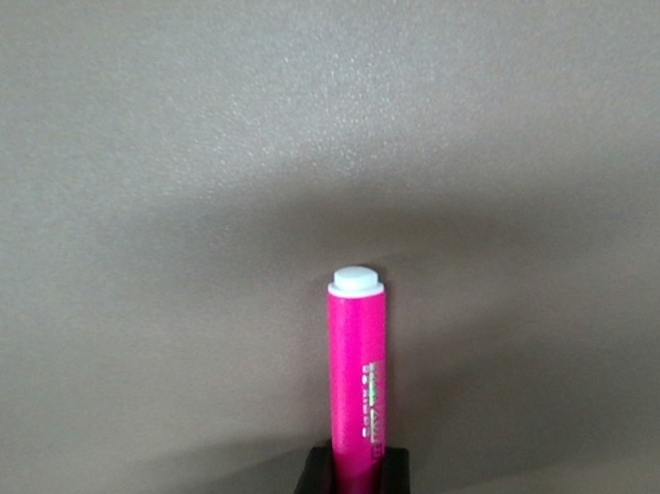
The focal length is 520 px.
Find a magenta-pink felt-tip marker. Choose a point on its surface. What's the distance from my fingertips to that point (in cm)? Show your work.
Where the fingertips would meet: at (357, 480), depth ≈ 16.4 cm
Magenta-pink felt-tip marker: at (356, 386), depth ≈ 13.9 cm
Ahead = object depth − fingertip depth = 13.9 − 16.4 = -2.5 cm
Right of the fingertips ≈ 0.1 cm
Down from the fingertips ≈ -3.5 cm
Distance = √(ahead² + right² + down²) = √((-2.5)² + 0.1² + (-3.5)²) = 4.3 cm
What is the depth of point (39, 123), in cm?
13.1
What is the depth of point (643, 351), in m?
0.152
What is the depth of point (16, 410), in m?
0.150
